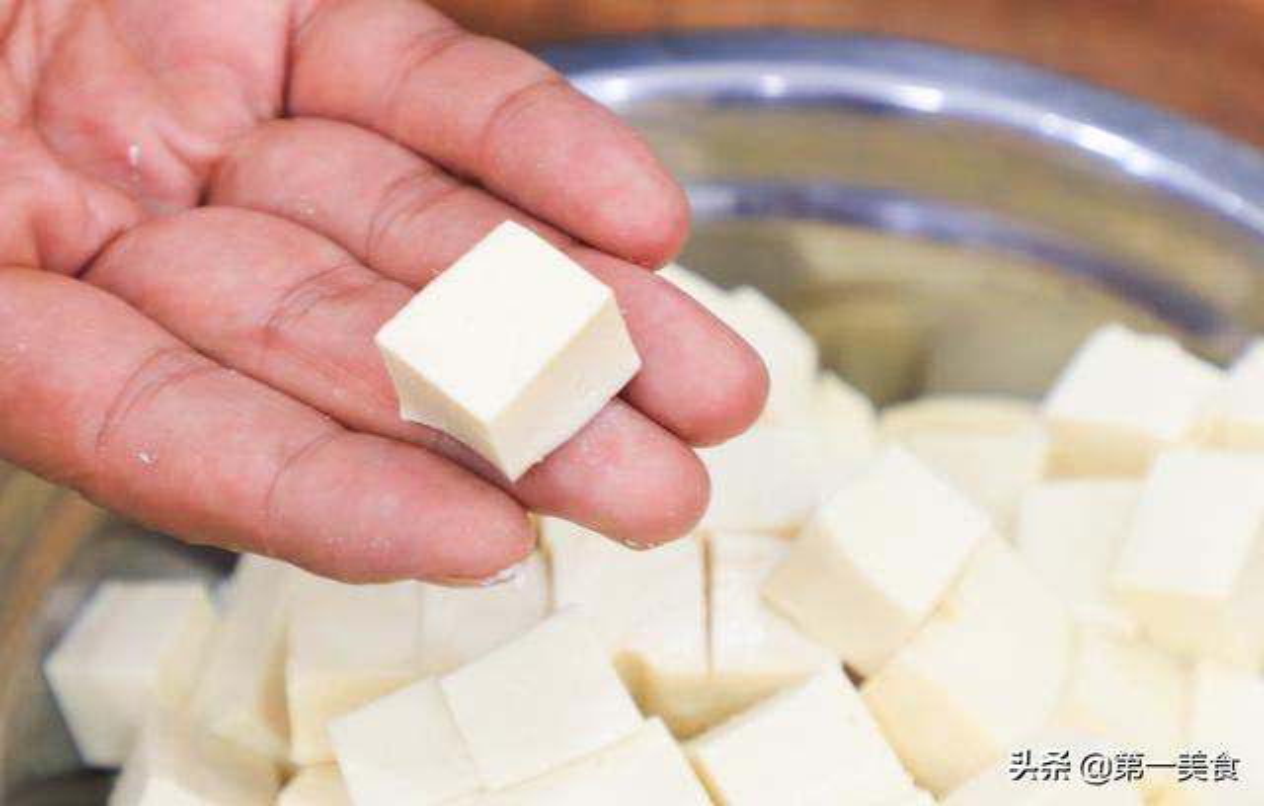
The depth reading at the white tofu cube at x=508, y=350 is 27 cm.
